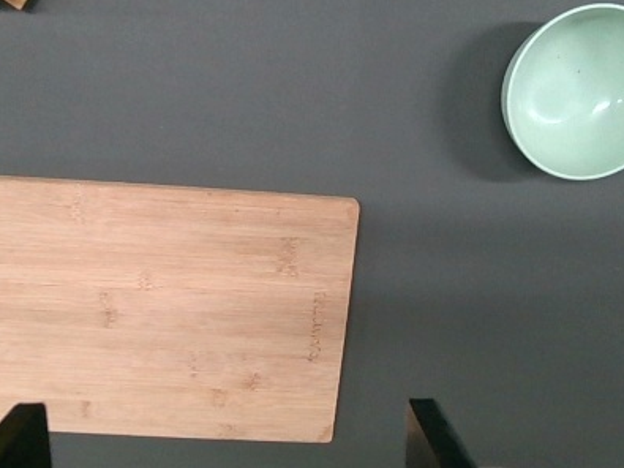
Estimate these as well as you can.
**The point at [357, 410] is how far from the camera? Answer in a sentence.**
The camera is separated from the point at [357, 410] by 60.2 centimeters.

**Could you tell me how far apart the point at [378, 277] and the point at [357, 410] really are? Reply in plain English.**
Straight-line distance, the point at [378, 277] to the point at [357, 410]: 13.7 centimeters.

**what is distance of the point at [574, 135] to the camera
Answer in a sentence.**
The z-distance from the camera to the point at [574, 135] is 53.4 centimeters.

**Let me know the depth of the point at [182, 48]. Answer in a sentence.**
The depth of the point at [182, 48] is 48.9 centimeters.

**So how far is the point at [182, 48] from the point at [539, 130]? Answer in a sentence.**
The distance of the point at [182, 48] from the point at [539, 130] is about 30.9 centimeters.

**How far is the point at [389, 114] from the point at [413, 56]? Answer in a sentence.**
The straight-line distance between the point at [389, 114] and the point at [413, 56] is 5.2 centimeters.

**What's the camera's distance to the point at [378, 277]? Answer in a sentence.**
Along the camera's viewing axis, the point at [378, 277] is 56.5 centimeters out.

